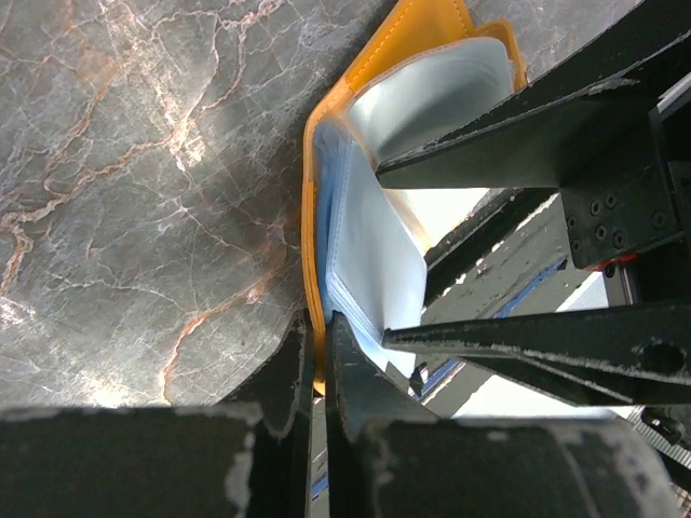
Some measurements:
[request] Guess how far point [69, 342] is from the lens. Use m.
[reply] Approx. 0.141 m.
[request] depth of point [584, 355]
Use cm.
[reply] Approx. 12.5 cm.
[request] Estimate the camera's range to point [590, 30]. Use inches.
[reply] Approx. 10.0 in.
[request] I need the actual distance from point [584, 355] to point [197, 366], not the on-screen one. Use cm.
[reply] Approx. 13.1 cm.
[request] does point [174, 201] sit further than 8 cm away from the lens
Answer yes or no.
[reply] Yes.
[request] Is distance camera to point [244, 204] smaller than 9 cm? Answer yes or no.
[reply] No.
